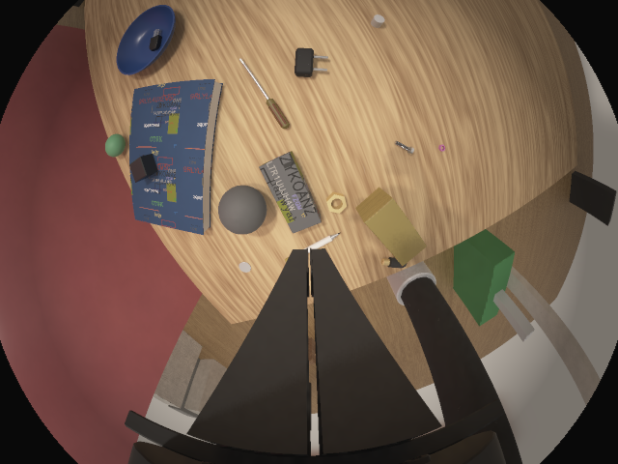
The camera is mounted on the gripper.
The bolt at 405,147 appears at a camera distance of 9.7 in.
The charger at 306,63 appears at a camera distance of 7.4 in.
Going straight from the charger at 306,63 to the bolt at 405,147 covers 6.8 in.
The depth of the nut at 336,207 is 11.5 in.
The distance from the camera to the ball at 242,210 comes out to 9.1 in.
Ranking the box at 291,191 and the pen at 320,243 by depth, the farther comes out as the pen.
